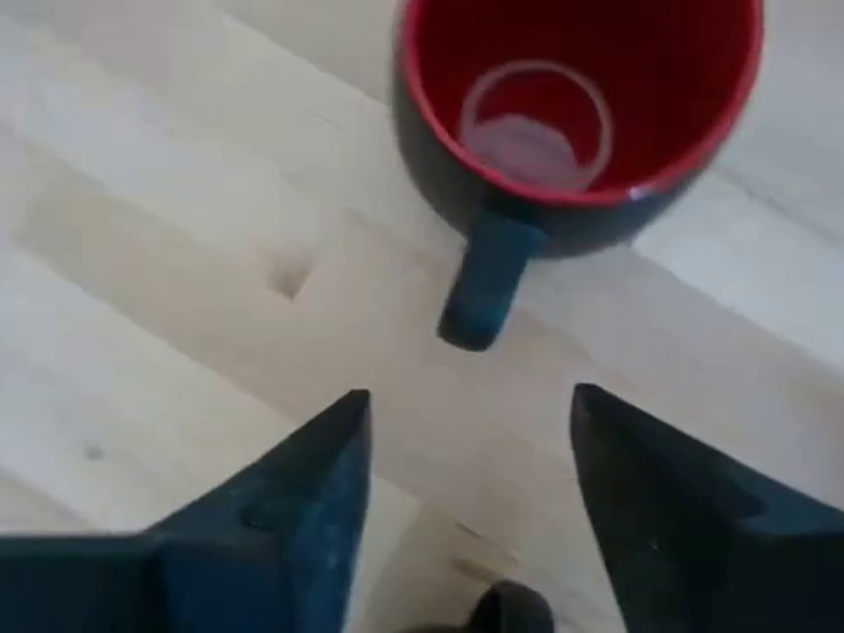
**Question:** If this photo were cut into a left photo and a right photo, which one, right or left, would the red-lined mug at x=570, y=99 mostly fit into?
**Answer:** Right

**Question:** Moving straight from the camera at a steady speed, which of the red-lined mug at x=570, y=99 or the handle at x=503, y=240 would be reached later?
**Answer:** The red-lined mug

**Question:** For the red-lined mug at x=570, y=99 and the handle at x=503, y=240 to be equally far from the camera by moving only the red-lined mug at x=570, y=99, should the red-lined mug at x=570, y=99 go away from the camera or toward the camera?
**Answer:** Toward the camera

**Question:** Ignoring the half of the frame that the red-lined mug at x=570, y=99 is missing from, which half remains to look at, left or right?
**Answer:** Right

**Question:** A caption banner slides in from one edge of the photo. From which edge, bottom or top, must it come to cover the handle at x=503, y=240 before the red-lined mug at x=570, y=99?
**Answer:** Bottom

